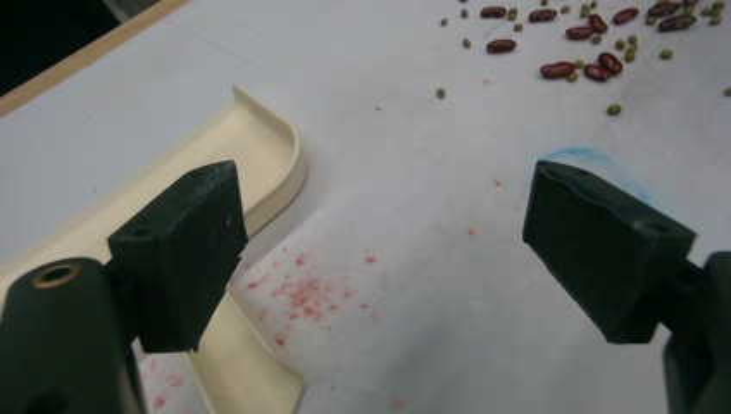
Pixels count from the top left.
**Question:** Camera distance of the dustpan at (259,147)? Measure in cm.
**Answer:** 22.1 cm

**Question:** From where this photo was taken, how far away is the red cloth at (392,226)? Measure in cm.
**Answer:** The camera can't see the red cloth from here.

